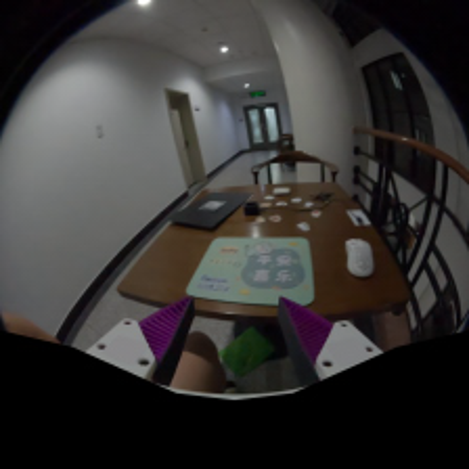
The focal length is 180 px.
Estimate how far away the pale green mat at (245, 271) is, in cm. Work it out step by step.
Real span ≈ 26.9 cm
Edge pixels: (195, 271), (313, 271)
Span in the image = 313 − 195 = 118 px
Depth = focal length × real span / span in the image = 180 × 26.9 / 118 = 41.0 cm
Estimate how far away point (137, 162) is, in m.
1.999
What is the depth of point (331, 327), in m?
0.086
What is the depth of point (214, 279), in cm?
39.5
